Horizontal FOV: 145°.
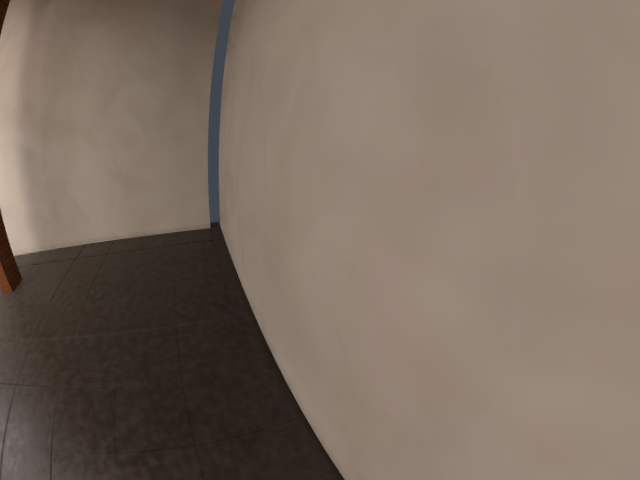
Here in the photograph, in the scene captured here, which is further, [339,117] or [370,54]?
[339,117]

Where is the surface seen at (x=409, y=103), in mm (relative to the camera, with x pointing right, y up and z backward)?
(110, 168, -268)

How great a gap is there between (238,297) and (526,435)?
145.3cm

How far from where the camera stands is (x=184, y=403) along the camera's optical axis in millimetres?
745

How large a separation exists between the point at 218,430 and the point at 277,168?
0.925m

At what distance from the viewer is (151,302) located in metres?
1.229

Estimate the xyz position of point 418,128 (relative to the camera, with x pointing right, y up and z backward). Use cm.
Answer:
(11.7, 13.2, -26.5)

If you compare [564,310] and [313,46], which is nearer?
[564,310]

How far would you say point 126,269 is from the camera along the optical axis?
4.799ft

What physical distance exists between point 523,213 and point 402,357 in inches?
10.24

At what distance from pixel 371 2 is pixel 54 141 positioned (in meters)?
2.546

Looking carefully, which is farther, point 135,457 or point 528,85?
point 135,457

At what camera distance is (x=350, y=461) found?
514 millimetres

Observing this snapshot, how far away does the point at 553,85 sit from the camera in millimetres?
117

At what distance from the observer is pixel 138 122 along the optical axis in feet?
5.093

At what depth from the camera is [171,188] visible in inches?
76.13

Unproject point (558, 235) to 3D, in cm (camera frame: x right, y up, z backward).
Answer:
(19.7, 0.4, -14.4)

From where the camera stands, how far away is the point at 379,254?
0.361 meters

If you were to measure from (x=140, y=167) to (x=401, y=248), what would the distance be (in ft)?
7.348

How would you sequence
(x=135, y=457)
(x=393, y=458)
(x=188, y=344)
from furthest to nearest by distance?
(x=188, y=344) → (x=135, y=457) → (x=393, y=458)

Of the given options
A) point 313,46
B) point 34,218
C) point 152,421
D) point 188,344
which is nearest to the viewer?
point 313,46

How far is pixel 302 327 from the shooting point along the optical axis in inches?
26.53

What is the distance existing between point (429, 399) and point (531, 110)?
0.365 metres
